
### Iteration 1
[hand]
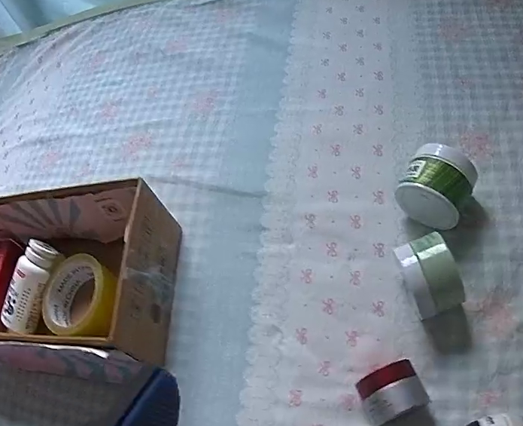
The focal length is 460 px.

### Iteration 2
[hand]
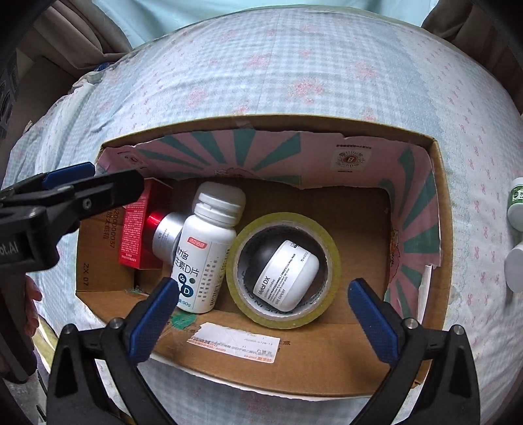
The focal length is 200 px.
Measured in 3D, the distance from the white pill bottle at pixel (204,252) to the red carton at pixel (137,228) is 100 mm.
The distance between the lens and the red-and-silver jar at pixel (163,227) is 173 mm.
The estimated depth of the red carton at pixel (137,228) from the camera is 191 mm.

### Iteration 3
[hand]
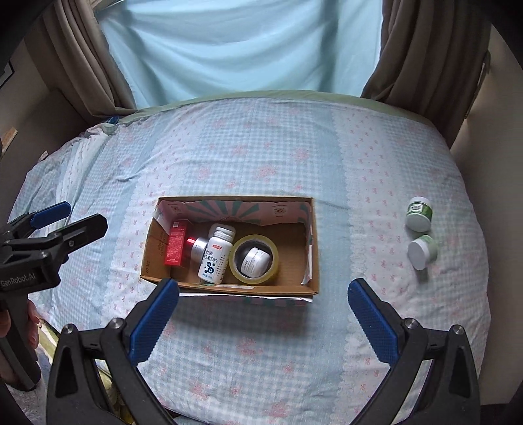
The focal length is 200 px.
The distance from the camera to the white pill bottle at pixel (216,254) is 365 mm.
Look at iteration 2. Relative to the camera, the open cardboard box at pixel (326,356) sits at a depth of 114 mm.
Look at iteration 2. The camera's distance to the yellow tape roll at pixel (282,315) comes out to 151 mm.
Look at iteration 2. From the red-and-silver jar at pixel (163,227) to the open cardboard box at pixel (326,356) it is 176 mm.
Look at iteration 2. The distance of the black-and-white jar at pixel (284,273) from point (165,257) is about 113 mm.
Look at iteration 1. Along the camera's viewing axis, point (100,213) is 501 mm out.
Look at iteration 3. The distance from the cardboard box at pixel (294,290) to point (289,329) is 107 mm.
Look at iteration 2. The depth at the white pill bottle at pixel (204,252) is 154 mm.
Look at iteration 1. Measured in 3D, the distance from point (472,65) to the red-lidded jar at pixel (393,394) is 426 mm.
